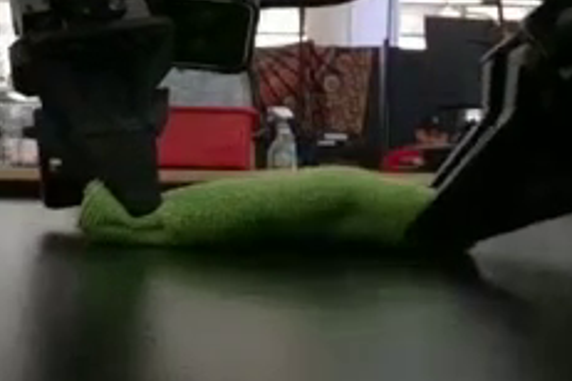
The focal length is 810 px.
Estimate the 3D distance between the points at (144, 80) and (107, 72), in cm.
1.8
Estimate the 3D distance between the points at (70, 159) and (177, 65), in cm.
9.6
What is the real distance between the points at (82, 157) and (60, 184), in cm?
10.1
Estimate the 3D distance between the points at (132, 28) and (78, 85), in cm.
3.1
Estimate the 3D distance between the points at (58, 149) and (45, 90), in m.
0.030
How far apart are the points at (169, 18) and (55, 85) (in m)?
0.052
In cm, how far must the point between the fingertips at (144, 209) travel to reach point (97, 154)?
2.7
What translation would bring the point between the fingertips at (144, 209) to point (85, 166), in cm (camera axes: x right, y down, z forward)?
-2.5, -1.4, 1.6
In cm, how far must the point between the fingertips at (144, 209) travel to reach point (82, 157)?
3.6
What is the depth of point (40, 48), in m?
0.311
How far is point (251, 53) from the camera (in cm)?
38.3
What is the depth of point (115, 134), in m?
0.306
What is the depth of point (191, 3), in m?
0.365
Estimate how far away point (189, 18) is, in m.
0.371
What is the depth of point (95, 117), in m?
0.308
